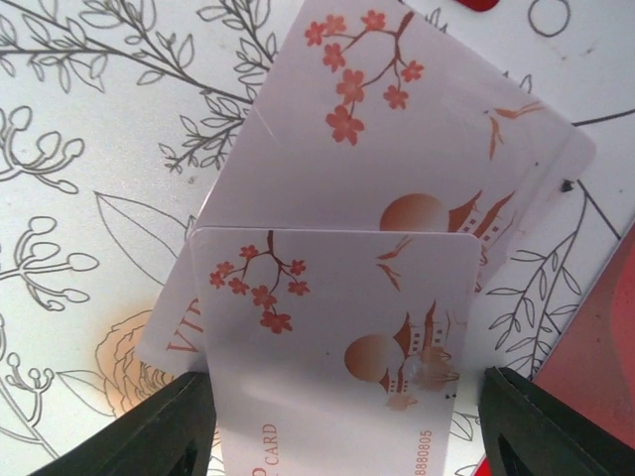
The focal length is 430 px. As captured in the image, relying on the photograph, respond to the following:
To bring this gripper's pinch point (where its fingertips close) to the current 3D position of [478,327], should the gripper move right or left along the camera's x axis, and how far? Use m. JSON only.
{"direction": "right", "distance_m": 0.025}

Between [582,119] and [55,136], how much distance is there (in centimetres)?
8.9

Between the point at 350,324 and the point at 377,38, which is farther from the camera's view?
the point at 350,324

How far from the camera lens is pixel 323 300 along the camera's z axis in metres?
0.085

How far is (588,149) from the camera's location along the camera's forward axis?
69mm

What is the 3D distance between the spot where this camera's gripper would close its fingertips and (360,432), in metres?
0.013

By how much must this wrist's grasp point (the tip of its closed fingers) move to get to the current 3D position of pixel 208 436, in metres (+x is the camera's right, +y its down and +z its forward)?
(-0.032, 0.010, 0.002)

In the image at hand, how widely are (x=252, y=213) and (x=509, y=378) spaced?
0.195 feet

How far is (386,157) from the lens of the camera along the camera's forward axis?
0.072 meters

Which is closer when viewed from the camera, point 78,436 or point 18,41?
point 18,41

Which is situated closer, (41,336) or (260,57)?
(260,57)

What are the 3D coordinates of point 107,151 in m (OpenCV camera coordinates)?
(-0.036, -0.015, 0.076)

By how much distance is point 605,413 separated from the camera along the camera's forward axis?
0.092 m

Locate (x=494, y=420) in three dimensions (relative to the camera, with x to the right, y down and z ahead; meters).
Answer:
(0.037, 0.038, 0.085)

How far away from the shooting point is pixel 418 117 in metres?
0.069

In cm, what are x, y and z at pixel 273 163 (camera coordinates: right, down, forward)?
(-0.7, -1.3, 7.4)

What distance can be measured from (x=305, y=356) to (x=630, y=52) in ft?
0.262

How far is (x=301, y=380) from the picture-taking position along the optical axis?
9.4 cm

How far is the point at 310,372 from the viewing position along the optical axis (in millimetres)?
93

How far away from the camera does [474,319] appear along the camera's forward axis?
85mm

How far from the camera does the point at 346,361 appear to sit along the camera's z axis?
91 mm

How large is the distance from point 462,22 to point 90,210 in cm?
7.2

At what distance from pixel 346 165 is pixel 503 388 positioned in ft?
0.174
